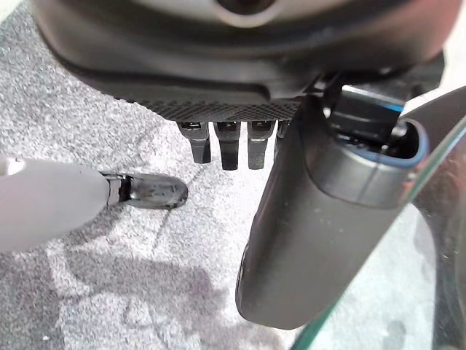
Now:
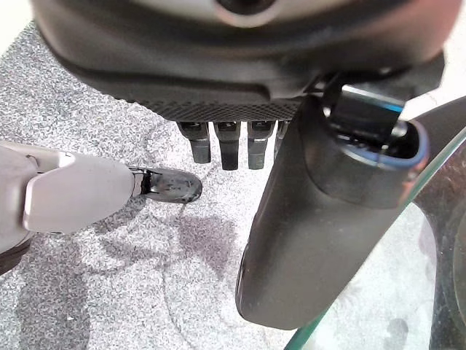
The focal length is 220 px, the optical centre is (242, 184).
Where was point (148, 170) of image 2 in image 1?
[127, 176]
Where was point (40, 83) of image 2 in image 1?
[10, 87]
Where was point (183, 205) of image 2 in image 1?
[168, 211]
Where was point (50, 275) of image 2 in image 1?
[23, 292]
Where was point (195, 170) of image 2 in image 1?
[180, 174]
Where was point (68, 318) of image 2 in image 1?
[44, 337]
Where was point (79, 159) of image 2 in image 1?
[32, 165]
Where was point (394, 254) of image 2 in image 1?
[388, 254]
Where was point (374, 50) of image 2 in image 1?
on the gripper
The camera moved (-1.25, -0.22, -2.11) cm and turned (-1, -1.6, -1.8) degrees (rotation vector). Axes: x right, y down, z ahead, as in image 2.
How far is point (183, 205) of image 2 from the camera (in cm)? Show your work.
In image 1: (168, 211)
Lens distortion: small
With the camera's turn undone = (168, 211) rotated by (1, 1.6, 1.8) degrees = (174, 205)
Parallax in x = 174 - 183 = -9 px, too small to triangulate
Depth by eye ~ 45.9 cm
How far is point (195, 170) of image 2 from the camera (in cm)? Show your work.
In image 1: (180, 174)
Lens distortion: small
With the camera's turn undone = (180, 174) rotated by (1, 1.6, 1.8) degrees = (187, 168)
Parallax in x = 187 - 195 = -8 px, too small to triangulate
Depth by eye ~ 47.5 cm
